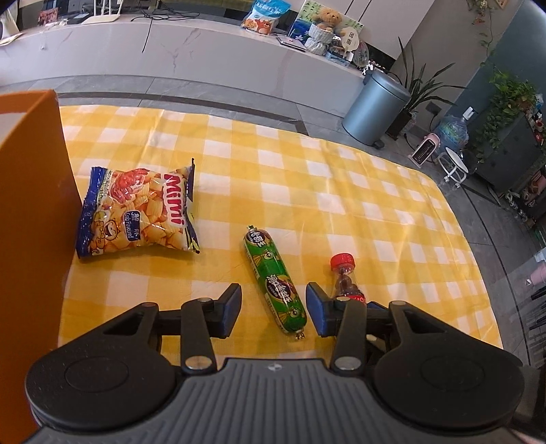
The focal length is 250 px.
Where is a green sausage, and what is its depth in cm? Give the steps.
Pixel: (274, 281)
Endpoints: (249, 225), (301, 339)
Apparent size = √((301 − 249)² + (339 − 225)²) = 125 px
True size ≈ 9.4 cm
Distance from the camera = focal length × true size / apparent size = 250 × 9.4 / 125 = 18.8 cm
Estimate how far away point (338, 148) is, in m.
0.349
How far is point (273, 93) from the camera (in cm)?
119.0
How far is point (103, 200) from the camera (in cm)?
15.6
